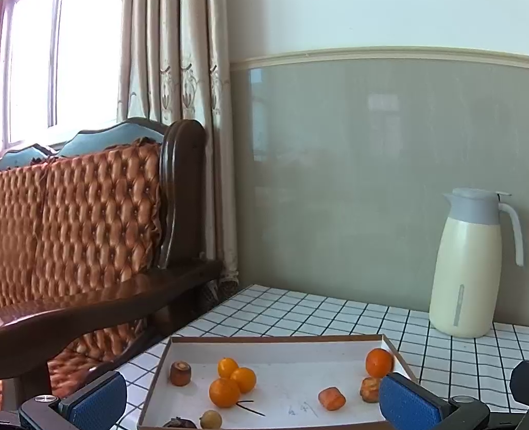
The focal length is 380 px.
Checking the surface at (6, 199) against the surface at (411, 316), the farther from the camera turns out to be the surface at (6, 199).
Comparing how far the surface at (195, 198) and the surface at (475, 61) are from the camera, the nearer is the surface at (475, 61).
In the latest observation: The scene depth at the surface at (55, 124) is 55.3 in.
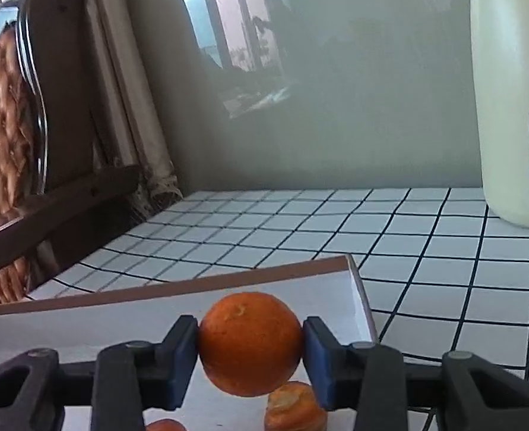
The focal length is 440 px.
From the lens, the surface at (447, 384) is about 3.1 in away.
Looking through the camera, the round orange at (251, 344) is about 4.8 in away.
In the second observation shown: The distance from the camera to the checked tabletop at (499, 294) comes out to 10.6 in.
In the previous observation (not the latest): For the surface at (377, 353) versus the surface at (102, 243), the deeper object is the surface at (102, 243).
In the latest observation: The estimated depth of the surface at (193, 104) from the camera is 25.7 in.
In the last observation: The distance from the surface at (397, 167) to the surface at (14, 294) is 24.0 in.
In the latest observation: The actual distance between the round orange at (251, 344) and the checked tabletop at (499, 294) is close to 8.7 in.
